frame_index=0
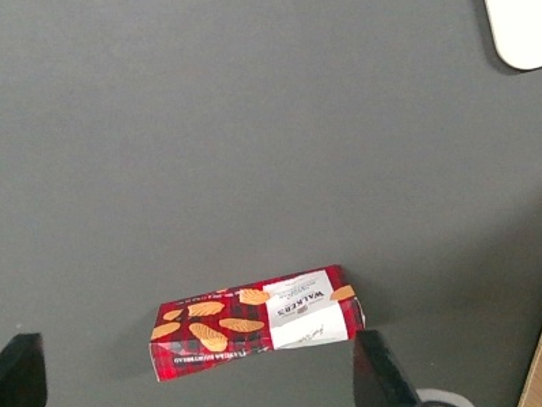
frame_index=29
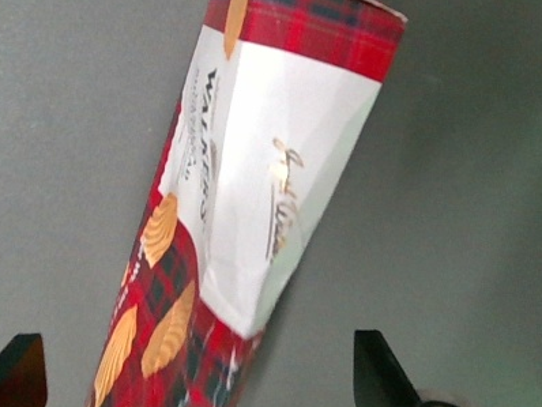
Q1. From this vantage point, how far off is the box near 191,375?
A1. About 5.8 inches

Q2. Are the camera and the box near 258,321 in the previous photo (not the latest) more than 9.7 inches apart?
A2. Yep

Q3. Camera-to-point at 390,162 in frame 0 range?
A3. About 23.8 inches

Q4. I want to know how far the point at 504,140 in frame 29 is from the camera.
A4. About 10.3 inches

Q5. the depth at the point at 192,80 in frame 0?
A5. About 22.6 inches

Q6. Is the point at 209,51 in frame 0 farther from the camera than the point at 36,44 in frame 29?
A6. Yep

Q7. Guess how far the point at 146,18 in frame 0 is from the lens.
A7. About 22.0 inches

